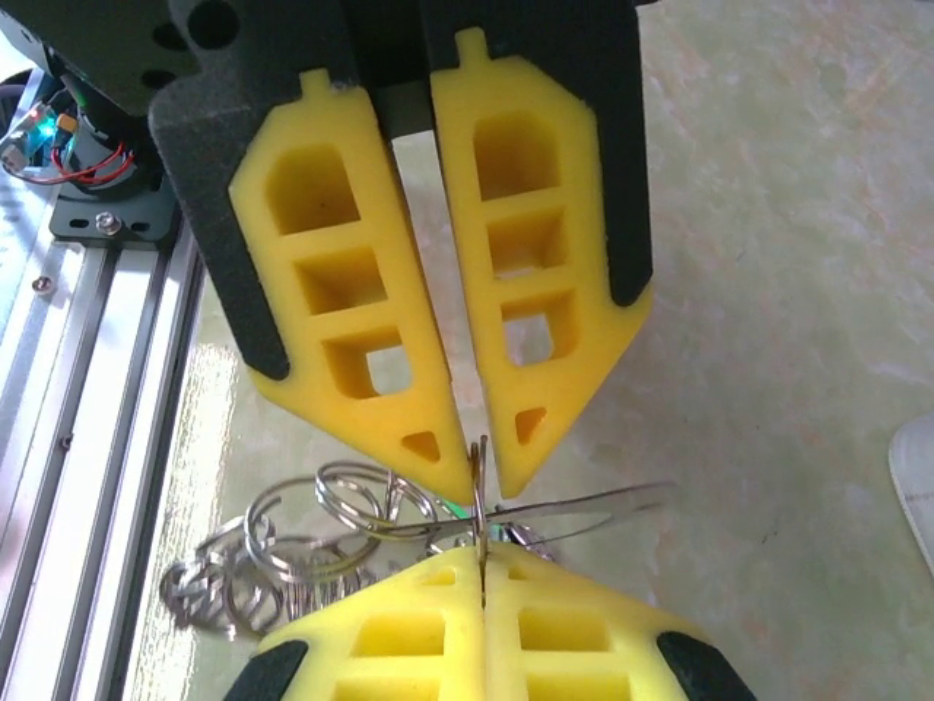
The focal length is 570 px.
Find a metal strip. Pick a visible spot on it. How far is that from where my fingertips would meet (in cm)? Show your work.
Where the fingertips would meet: pixel (481, 574), depth ≈ 9.3 cm
Metal strip: pixel (73, 551), depth ≈ 28.1 cm
Forward = object depth − fingertip depth = 28.1 − 9.3 = 18.8 cm
Right of the fingertips ≈ -20.1 cm
Down from the fingertips ≈ 6.3 cm
Total distance = √(forward² + right² + down²) = √(18.8² + (-20.1)² + 6.3²) = 28.2 cm
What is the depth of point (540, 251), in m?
0.092
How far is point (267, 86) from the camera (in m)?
0.070
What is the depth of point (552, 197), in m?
0.076
